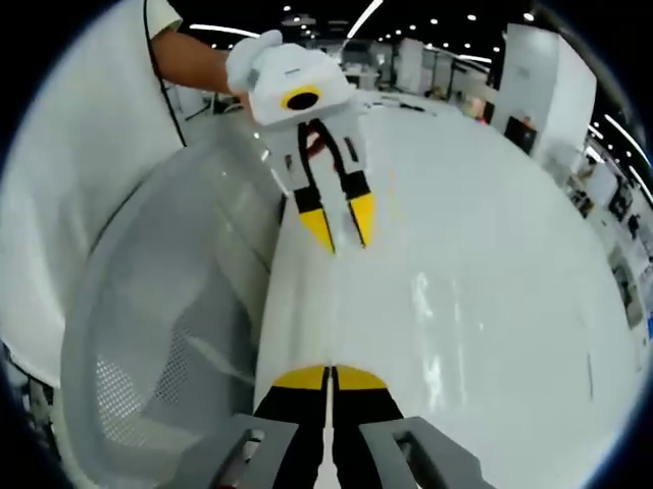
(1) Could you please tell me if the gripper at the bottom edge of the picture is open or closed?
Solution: It is closed.
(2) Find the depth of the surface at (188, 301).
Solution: Approx. 177 mm
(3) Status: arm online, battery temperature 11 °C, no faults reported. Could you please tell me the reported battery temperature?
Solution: 11 °C
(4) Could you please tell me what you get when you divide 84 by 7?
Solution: Dividing 84 by 7 gives 12.
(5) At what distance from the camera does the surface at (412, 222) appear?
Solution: Approx. 320 mm
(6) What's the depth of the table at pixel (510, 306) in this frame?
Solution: Approx. 225 mm
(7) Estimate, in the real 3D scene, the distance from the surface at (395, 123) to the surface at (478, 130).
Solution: Approx. 570 mm
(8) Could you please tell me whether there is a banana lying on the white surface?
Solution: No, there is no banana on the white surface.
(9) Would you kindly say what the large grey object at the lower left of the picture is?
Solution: It is a grey plastic basket or bin with small holes in it.
